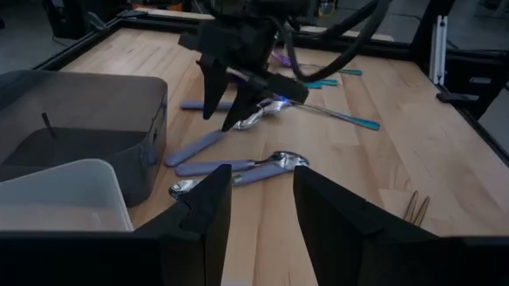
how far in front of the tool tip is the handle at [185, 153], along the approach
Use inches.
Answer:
Around 9.0 inches
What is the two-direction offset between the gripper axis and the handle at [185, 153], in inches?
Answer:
Left: 3.2 inches, down: 3.7 inches
